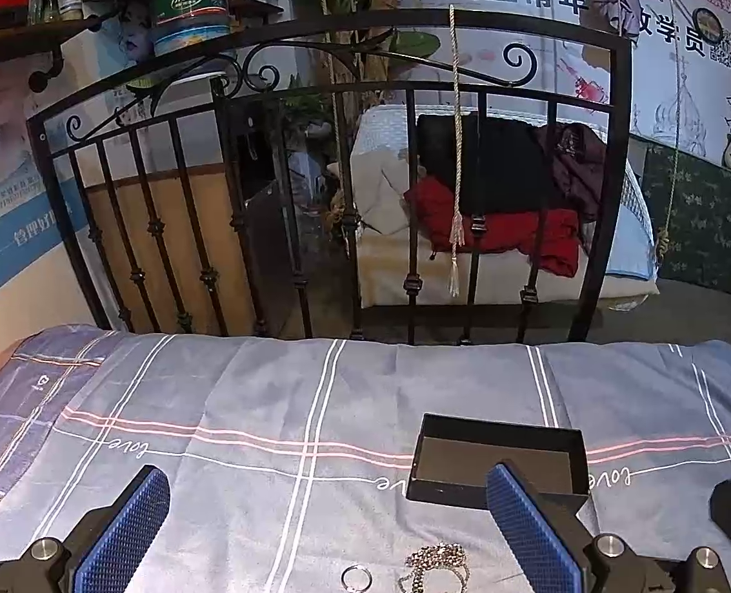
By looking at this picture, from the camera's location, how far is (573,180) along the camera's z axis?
121.8 cm

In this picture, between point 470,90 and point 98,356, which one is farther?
point 98,356

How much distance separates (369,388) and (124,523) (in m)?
0.46

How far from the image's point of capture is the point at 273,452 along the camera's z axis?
1.431 ft

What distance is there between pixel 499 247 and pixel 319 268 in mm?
962

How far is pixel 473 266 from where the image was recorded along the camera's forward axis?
0.71 meters

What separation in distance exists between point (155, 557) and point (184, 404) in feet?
0.78

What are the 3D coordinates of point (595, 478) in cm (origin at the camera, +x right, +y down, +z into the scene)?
(28.0, 20.2, 37.6)

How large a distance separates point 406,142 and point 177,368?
49.00 inches

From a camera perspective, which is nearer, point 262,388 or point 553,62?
point 262,388

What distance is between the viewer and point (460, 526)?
0.35 metres

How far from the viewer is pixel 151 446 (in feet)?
1.43

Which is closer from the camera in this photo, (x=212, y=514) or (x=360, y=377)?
(x=212, y=514)

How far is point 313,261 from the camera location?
2.00 m

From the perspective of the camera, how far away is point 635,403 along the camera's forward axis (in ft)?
1.51

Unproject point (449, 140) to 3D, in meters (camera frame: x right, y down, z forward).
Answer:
(0.295, -0.546, 1.279)

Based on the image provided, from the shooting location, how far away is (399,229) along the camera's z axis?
1.33 metres
